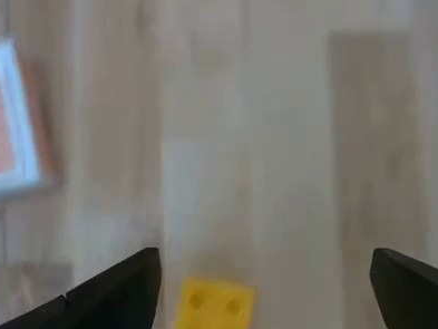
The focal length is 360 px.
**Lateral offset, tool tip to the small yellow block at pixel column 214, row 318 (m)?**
left by 0.020

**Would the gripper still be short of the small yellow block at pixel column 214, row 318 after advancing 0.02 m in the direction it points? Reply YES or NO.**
YES.

